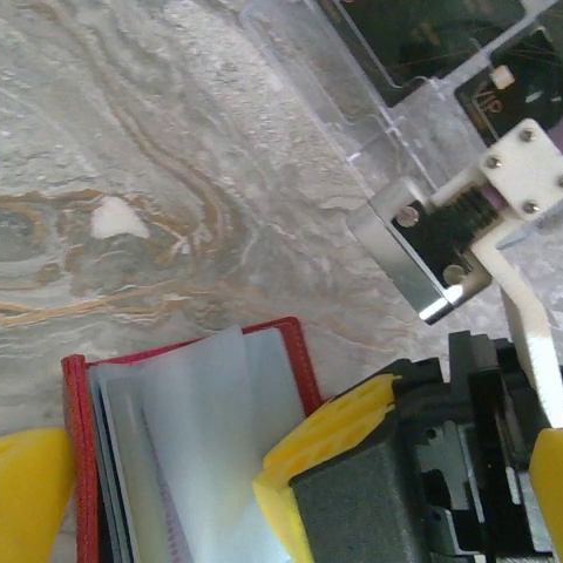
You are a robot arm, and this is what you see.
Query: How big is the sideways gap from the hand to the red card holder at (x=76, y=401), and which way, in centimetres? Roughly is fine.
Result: The left-right offset of the red card holder at (x=76, y=401) with respect to the end effector is 7 centimetres to the left.
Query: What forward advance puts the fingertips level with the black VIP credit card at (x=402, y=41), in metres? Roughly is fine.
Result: The axial distance from the jaws to the black VIP credit card at (x=402, y=41) is 0.21 metres.
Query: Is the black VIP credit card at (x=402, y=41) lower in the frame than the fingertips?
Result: No.
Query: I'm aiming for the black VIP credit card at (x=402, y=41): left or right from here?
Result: The side of the gripper that the black VIP credit card at (x=402, y=41) is on is the right.
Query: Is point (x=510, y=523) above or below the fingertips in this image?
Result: In the image, point (x=510, y=523) is below the fingertips.
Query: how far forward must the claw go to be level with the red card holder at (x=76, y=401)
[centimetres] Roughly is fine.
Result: Along where the gripper points, the separation between its tips and the red card holder at (x=76, y=401) is 5 centimetres.
